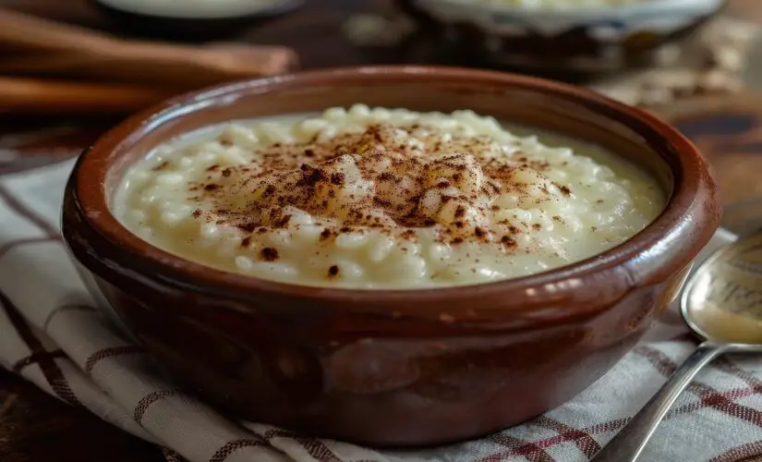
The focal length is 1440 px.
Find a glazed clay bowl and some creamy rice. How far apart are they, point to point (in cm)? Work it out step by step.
Glazed clay bowl: at (395, 330), depth: about 29.3 cm
Creamy rice: at (382, 200), depth: about 35.1 cm
Gap in the image plane: about 2.8 cm
Depth gap = 35.1 - 29.3 = 5.8 cm
Total distance = sqrt(gap in the image plane^2 + depth gap^2) = sqrt(2.8^2 + 5.8^2) = 6.4 cm
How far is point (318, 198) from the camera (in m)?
0.35
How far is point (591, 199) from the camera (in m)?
0.37
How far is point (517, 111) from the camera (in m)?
0.42
